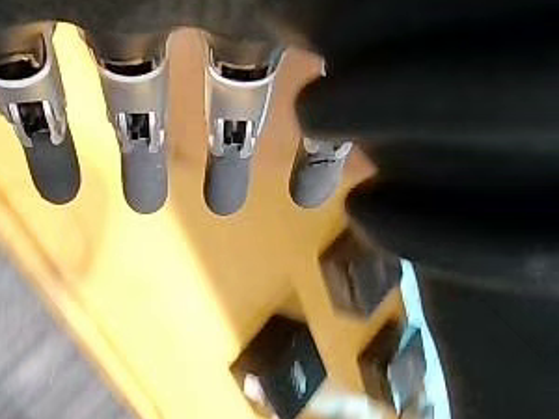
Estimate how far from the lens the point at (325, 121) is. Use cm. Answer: 6.9 cm from the camera.
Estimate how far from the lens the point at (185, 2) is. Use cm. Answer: 8.4 cm from the camera.
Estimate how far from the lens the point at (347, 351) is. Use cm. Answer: 82.1 cm from the camera.
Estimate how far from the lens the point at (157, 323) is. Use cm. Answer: 55.3 cm from the camera.
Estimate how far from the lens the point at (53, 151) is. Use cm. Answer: 14.6 cm from the camera.
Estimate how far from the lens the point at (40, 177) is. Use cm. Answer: 15.4 cm from the camera.
